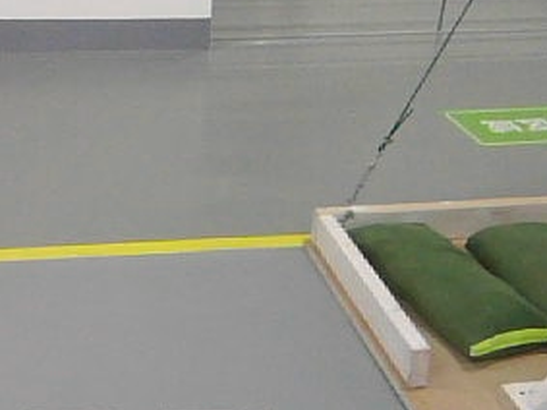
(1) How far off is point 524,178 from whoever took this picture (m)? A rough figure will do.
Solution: 2.5
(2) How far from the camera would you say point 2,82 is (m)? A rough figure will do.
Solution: 2.9
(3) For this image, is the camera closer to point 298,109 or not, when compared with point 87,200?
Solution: no
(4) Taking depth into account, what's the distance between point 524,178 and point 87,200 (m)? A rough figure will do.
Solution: 1.1
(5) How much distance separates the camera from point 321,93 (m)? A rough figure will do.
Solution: 3.0
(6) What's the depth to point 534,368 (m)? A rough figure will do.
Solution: 1.7
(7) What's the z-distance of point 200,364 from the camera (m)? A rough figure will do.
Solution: 1.6
